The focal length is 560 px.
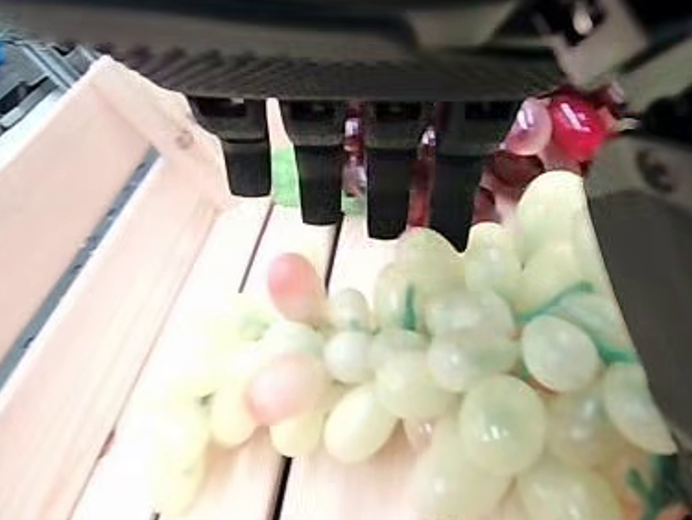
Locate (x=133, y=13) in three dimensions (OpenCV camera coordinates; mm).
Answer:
(-22, -25, 58)

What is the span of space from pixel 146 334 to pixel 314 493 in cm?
15.9

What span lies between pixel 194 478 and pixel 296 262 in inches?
3.19

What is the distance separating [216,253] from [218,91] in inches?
9.84

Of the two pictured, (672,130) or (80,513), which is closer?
(672,130)

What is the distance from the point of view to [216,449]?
7.41 inches

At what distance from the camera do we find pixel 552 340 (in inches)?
5.03

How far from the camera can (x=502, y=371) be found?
13.6 cm

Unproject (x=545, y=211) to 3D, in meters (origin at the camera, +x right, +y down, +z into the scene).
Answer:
(0.056, -0.014, 0.158)

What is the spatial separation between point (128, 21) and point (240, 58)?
1.3 centimetres

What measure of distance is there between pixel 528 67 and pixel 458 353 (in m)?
0.09

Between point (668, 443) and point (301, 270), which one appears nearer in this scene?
point (668, 443)

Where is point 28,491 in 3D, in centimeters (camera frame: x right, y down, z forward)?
(-12.9, 9.4, 22.5)

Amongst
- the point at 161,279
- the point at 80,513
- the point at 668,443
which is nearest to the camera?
the point at 668,443

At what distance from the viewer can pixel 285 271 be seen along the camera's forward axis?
177 mm

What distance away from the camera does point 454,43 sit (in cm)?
6.3

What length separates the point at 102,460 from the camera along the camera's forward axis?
0.24 metres

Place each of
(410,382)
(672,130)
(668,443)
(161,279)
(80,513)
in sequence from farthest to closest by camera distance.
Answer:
(161,279), (80,513), (410,382), (668,443), (672,130)

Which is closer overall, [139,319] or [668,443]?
[668,443]

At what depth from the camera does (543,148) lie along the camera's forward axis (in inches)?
9.38

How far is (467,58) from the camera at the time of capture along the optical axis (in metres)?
0.07

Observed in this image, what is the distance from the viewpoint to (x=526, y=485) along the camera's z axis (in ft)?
0.41

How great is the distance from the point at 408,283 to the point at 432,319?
14mm
